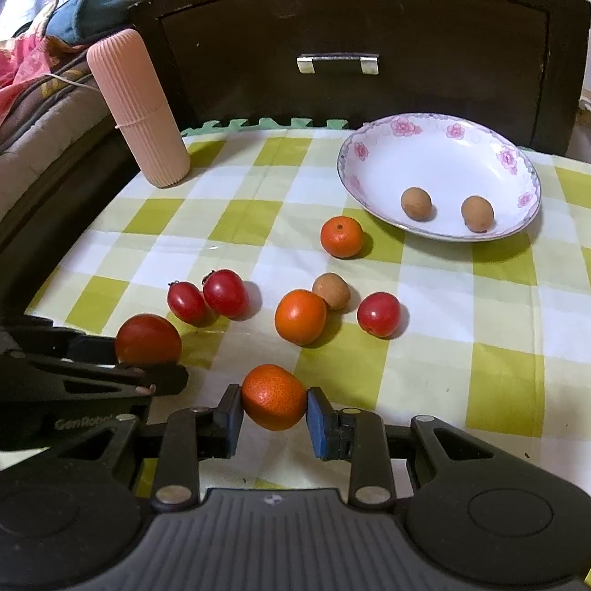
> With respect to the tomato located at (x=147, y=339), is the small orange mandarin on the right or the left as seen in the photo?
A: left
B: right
B: right
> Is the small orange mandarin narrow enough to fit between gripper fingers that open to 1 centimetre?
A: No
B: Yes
A: No
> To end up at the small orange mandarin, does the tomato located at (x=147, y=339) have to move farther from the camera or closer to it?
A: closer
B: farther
A: closer
